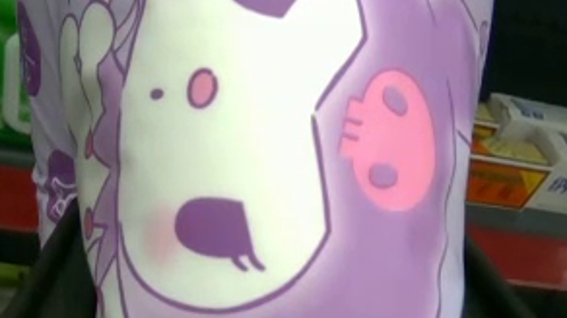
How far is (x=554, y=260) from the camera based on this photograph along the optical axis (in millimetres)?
516

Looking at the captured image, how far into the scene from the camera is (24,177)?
0.377m

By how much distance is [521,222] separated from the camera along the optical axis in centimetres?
50.8

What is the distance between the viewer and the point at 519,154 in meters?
0.506

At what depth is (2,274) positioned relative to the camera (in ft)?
2.515

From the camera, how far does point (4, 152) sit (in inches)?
14.80
